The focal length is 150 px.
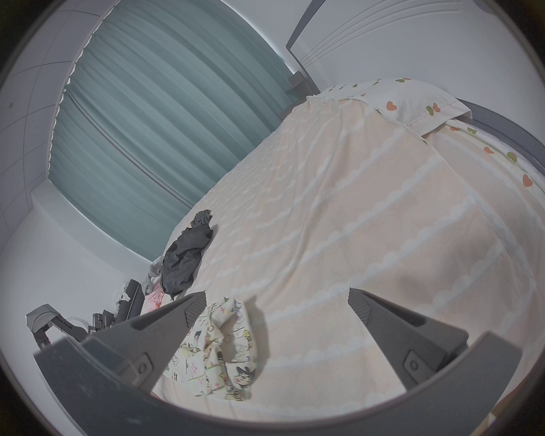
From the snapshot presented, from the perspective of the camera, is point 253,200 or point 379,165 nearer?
point 379,165

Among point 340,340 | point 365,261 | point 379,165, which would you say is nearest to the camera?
point 340,340

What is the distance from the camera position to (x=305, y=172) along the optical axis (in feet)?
1.169

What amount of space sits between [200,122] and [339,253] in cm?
157.4

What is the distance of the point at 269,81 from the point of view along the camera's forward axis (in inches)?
43.23

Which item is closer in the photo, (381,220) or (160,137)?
(381,220)

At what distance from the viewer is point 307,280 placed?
236 mm

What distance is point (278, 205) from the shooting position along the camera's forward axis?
411 mm

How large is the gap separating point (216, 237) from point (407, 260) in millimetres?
595

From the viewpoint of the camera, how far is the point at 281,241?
1.093ft

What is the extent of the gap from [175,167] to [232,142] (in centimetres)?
68.2

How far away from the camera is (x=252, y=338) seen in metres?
0.207

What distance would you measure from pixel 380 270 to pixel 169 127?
5.849ft

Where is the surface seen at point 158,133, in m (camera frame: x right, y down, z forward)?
(-1.126, -0.835, 1.169)

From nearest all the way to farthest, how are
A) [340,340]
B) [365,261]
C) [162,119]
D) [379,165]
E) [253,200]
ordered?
1. [340,340]
2. [365,261]
3. [379,165]
4. [253,200]
5. [162,119]

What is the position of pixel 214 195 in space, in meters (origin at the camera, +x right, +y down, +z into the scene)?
(-0.424, -0.162, 1.072)

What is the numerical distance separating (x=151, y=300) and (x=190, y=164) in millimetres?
1315

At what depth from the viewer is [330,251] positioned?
235 mm

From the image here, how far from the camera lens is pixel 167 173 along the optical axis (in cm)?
144.4

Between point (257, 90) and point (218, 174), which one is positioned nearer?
point (257, 90)

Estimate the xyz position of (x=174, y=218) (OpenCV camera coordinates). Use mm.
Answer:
(-1307, 10, 1819)

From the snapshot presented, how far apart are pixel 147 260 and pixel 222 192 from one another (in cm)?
237.9

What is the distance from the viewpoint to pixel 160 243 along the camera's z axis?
2.029 m
